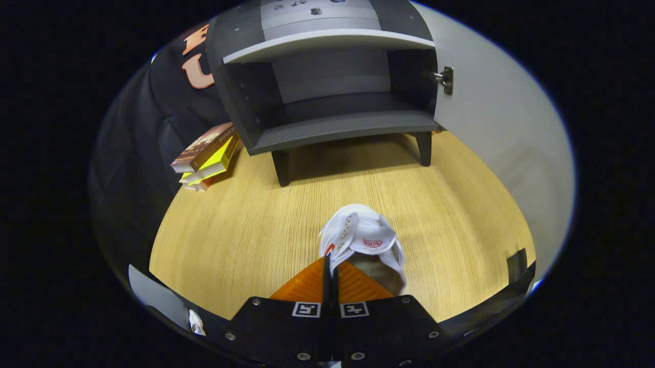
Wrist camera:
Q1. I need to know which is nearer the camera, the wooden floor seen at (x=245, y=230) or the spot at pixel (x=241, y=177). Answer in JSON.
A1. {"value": "wooden floor seen at (x=245, y=230)"}

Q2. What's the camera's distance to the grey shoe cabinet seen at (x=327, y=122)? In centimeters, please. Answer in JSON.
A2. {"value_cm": 29.0}

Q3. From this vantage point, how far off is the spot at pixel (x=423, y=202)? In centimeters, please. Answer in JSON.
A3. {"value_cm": 27.9}

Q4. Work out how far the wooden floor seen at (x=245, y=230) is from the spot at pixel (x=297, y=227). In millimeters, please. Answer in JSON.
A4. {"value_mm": 112}

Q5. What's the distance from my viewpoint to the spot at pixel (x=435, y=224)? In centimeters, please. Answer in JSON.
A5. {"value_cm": 24.4}

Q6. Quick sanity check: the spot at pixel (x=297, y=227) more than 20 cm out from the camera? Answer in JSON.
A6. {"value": true}

